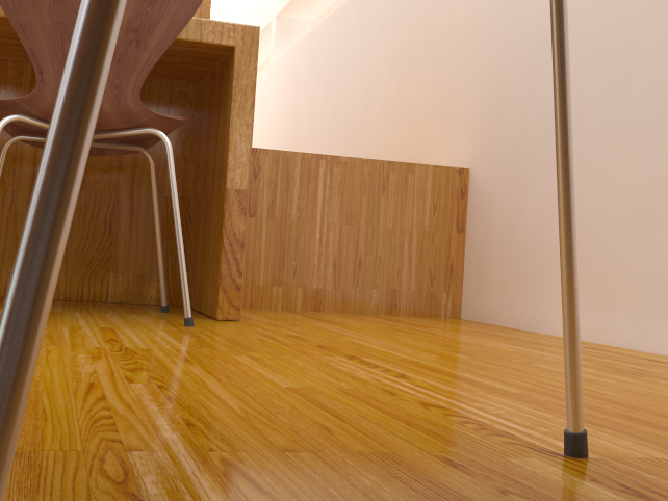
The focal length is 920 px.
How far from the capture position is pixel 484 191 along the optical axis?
8.07 ft

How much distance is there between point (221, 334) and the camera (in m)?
1.55

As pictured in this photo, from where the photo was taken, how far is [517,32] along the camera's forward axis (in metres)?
2.34

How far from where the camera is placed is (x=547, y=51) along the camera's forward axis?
7.17 ft

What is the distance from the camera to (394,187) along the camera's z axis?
249 centimetres

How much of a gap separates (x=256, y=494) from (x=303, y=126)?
3.87 metres

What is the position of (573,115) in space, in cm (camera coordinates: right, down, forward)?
(53, -30, 206)

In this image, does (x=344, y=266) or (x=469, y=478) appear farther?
(x=344, y=266)

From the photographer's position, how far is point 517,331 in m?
2.17

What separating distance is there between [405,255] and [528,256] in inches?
15.4

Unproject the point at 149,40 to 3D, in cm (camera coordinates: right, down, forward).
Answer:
(-33, -38, 166)

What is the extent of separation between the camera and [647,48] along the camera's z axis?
5.95 feet

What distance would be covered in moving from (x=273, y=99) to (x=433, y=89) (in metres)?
2.24

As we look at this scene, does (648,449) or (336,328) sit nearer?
(648,449)

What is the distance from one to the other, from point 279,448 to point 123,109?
1149 millimetres

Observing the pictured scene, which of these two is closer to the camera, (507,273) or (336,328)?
(336,328)

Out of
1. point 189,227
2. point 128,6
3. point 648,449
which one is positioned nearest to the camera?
point 648,449

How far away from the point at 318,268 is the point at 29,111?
0.98 meters

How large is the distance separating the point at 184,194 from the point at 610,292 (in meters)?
1.04

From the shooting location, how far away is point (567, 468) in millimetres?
644

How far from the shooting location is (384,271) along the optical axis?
8.15 ft

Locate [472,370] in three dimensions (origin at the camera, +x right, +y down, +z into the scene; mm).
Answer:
(185, 160, 1236)

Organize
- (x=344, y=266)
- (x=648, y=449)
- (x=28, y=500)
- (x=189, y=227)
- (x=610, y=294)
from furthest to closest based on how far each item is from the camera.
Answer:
(x=344, y=266)
(x=189, y=227)
(x=610, y=294)
(x=648, y=449)
(x=28, y=500)
